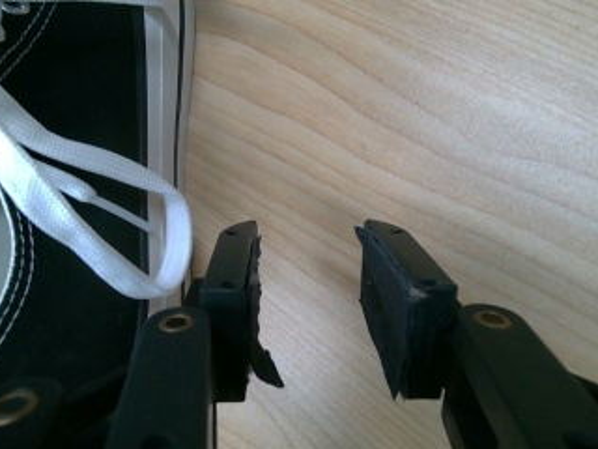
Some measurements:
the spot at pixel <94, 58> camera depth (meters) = 0.125
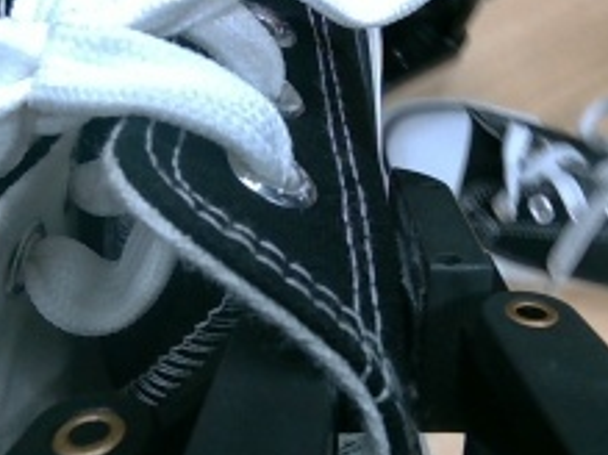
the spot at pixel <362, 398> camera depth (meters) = 0.070
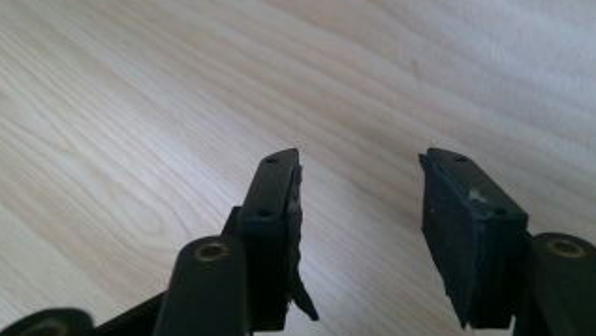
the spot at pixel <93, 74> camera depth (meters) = 0.178
